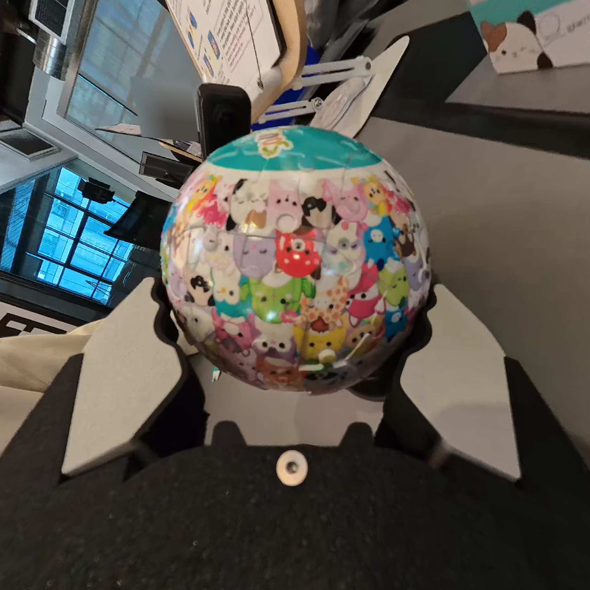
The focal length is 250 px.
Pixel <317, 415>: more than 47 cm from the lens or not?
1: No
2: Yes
1
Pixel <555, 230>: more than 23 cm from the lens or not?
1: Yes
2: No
2
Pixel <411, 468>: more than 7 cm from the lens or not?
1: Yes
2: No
2
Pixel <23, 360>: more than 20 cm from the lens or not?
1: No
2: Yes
2
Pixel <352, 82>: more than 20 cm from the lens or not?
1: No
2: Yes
2
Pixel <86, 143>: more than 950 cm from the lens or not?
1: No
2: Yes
1
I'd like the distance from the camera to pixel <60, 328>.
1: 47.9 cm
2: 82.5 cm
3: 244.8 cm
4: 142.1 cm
2
